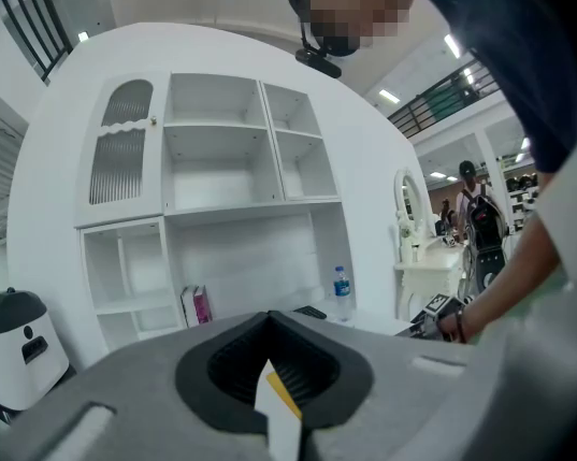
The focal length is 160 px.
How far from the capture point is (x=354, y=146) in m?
1.16

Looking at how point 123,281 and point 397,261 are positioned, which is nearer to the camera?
point 123,281

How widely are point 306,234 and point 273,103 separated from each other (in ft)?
2.48

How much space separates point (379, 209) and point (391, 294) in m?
0.71

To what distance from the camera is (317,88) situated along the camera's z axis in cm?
111.0

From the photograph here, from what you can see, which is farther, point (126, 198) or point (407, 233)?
point (407, 233)

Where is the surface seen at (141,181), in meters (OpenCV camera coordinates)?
(-0.421, -0.149, 0.350)

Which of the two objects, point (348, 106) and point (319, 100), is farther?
point (348, 106)

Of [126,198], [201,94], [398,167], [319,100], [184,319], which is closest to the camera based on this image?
[126,198]

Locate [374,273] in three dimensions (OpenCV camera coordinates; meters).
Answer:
(0.624, 0.305, 1.097)

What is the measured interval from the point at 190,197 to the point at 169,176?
0.486 ft

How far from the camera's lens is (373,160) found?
1263 millimetres

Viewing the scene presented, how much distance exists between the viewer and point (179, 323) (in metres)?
0.36

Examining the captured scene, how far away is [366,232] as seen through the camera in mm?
1096

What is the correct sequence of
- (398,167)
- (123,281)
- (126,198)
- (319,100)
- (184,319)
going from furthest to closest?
1. (398,167)
2. (319,100)
3. (123,281)
4. (184,319)
5. (126,198)

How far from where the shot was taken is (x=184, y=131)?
18.07 inches

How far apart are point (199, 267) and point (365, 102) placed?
215.9 cm

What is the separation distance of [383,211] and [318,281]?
0.80 metres

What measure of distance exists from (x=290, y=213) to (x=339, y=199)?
0.25 meters

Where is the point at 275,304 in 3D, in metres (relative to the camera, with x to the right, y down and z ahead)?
(-0.062, 0.386, 0.794)

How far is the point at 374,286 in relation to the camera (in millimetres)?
1088

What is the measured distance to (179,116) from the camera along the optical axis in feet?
2.04

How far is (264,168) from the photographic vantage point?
25.53 inches
